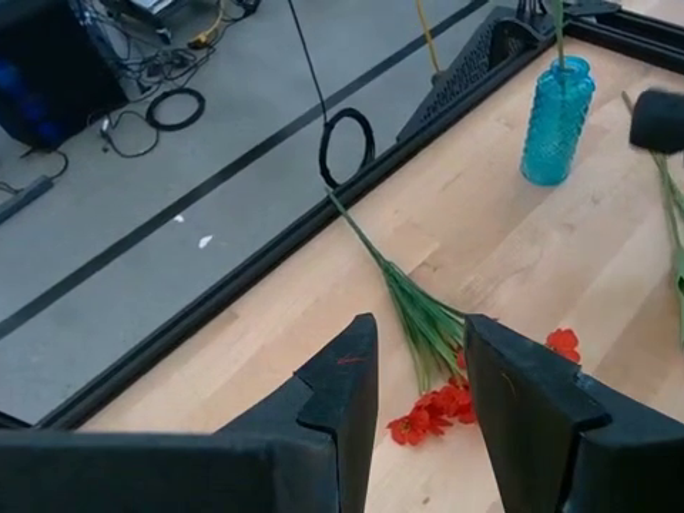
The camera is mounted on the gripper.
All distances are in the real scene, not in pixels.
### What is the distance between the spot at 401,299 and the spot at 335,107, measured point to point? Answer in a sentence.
The vector from the spot at 401,299 to the spot at 335,107 has a length of 188.5 cm.

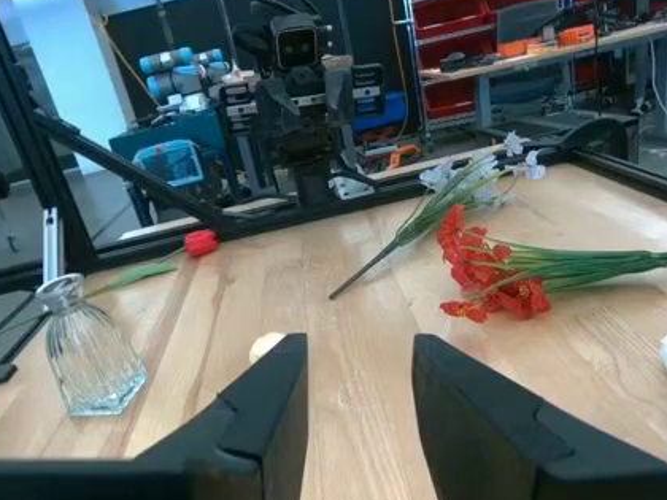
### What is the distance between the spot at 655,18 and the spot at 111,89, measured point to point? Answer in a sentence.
The vector from the spot at 655,18 to the spot at 111,89 has a length of 369.2 cm.

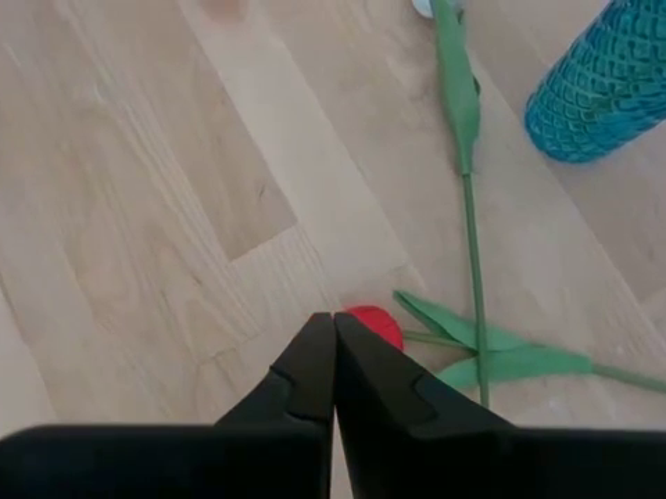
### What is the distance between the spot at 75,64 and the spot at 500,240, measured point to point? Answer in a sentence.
The vector from the spot at 75,64 to the spot at 500,240 has a length of 29.8 cm.

